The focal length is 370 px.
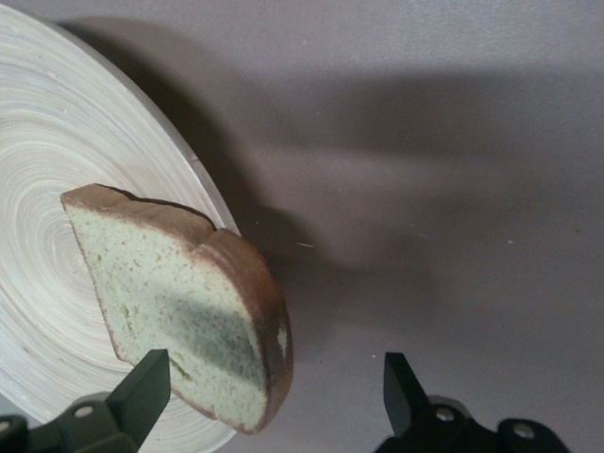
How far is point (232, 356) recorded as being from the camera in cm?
16.1

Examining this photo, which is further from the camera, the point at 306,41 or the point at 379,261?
the point at 379,261

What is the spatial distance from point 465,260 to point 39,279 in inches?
11.67

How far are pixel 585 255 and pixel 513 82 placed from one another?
0.080m

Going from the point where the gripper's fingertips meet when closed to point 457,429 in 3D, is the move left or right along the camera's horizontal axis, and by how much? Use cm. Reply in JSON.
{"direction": "right", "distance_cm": 5.2}

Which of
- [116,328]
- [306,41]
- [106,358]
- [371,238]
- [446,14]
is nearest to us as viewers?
[446,14]

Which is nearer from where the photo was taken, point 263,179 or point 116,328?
point 263,179

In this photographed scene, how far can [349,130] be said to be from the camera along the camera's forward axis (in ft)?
0.555

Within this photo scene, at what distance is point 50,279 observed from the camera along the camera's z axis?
0.887 feet

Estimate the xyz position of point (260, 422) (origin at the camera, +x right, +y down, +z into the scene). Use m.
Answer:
(-0.020, 0.089, 0.166)

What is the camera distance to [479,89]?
14.6cm

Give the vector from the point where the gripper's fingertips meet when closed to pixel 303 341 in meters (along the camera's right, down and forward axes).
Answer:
(0.010, 0.010, 0.062)

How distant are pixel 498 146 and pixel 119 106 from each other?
0.164m

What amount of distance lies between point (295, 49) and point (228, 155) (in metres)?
0.064

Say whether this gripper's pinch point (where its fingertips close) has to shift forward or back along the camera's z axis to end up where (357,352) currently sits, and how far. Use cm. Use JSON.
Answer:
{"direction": "forward", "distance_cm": 5.2}

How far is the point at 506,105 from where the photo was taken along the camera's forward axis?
0.145 m

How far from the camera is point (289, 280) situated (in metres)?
0.212

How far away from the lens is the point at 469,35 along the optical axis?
14.0 centimetres

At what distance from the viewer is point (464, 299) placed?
0.181 metres

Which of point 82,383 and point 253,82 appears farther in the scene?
point 82,383

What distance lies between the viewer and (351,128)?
0.168 m

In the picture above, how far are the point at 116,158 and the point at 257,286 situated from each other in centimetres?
11.1

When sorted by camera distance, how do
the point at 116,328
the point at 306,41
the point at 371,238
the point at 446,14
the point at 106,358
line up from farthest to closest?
the point at 106,358 → the point at 116,328 → the point at 371,238 → the point at 306,41 → the point at 446,14

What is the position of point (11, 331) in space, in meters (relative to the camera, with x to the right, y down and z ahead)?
(-0.240, 0.085, 0.297)

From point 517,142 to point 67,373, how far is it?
1.147 feet

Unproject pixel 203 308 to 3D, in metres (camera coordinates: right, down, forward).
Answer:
(-0.044, 0.035, 0.159)

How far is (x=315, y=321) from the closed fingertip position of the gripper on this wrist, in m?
0.056
